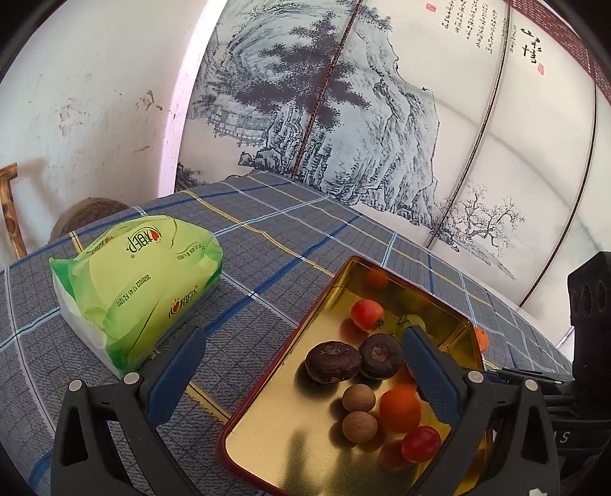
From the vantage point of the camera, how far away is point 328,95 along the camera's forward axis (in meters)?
0.565

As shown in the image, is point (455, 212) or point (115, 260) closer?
point (115, 260)

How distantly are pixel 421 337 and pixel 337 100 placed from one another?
0.687 metres

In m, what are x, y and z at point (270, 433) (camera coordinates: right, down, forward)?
(-0.022, 0.111, 0.119)

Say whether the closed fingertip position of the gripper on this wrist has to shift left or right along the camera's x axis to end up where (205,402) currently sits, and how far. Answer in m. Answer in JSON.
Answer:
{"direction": "left", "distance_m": 0.063}

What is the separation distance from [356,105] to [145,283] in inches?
26.87

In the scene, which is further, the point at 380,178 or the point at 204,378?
the point at 380,178

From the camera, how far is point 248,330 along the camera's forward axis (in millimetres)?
184

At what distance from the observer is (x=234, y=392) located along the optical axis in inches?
5.33

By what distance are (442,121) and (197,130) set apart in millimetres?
821

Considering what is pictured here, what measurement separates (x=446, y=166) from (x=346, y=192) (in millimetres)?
329

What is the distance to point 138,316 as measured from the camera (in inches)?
4.19

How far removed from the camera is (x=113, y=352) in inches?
3.54

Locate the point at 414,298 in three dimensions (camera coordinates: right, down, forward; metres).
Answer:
(0.126, 0.045, 0.246)

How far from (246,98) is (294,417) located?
813mm

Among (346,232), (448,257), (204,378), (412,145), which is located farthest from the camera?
(448,257)

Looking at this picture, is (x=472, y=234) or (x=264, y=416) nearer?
(x=264, y=416)

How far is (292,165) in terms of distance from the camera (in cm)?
69.5

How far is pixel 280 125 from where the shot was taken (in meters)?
0.642

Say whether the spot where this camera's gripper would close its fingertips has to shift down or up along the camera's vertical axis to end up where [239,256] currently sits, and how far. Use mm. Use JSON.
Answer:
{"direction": "up", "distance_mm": 37}

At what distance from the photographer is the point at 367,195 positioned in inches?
26.76

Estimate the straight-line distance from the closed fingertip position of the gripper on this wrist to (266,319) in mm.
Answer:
80

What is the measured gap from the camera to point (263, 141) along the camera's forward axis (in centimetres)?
67.8

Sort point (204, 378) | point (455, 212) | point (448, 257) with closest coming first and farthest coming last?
point (204, 378) → point (455, 212) → point (448, 257)

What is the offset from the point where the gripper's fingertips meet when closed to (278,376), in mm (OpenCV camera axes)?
(-18, 52, 27)

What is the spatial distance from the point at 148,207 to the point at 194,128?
2.016 ft

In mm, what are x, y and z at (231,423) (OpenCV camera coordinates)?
(-31, 71, 80)
